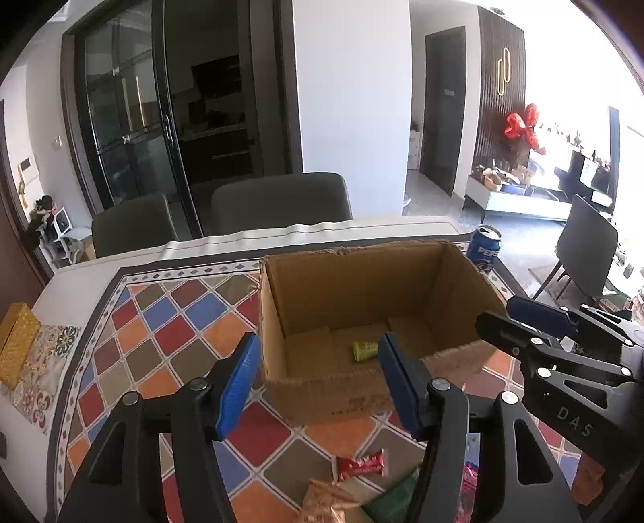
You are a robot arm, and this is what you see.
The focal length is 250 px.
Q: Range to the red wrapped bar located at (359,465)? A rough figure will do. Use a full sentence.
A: The picture puts the red wrapped bar located at (359,465) at a depth of 204 millimetres.
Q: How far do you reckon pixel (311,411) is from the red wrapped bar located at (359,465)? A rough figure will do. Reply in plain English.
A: Straight-line distance, pixel (311,411) to the red wrapped bar located at (359,465): 90 millimetres.
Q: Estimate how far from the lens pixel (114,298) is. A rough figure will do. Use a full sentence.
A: From the lens, pixel (114,298) is about 438 millimetres away.
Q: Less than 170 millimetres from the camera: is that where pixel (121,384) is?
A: no
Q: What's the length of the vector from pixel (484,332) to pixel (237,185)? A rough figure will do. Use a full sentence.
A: The distance from pixel (484,332) to pixel (237,185) is 628 millimetres.
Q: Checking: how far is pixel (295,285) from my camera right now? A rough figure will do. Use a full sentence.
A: The depth at pixel (295,285) is 291 millimetres.
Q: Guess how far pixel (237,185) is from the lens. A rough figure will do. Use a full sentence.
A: From the viewpoint of this photo, pixel (237,185) is 597 millimetres away.
